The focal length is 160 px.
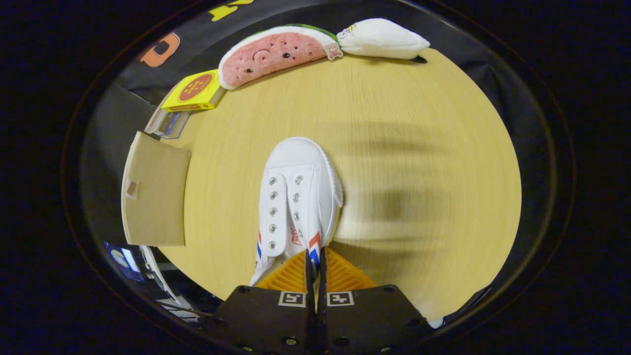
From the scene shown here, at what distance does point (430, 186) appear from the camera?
155mm

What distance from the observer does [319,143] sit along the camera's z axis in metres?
0.20

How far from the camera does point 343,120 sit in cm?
20.2

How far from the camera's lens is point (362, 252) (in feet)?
0.51

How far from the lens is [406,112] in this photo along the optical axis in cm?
18.3

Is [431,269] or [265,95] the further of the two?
[265,95]

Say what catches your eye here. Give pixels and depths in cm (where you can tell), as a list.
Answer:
- white plush (382,39)
- watermelon plush (276,54)
- storage box (155,197)
- white shoe (296,197): 14.9 cm
- yellow box (194,91)
- table (419,148): 16.9 cm

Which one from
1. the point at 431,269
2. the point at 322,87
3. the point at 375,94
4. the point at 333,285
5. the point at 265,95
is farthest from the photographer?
the point at 265,95

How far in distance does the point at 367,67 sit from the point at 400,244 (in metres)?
0.34

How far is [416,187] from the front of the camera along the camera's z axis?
160 mm

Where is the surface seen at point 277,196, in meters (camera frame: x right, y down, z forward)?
(-0.042, 0.018, 0.155)

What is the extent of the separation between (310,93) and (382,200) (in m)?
0.22

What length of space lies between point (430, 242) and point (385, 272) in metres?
0.07

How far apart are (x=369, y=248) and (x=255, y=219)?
0.15 meters

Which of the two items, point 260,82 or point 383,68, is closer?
point 383,68

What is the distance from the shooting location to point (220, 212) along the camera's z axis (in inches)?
8.49

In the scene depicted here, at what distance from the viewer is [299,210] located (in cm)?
14.4

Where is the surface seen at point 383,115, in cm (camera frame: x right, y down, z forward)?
(8.8, -10.4, 19.0)
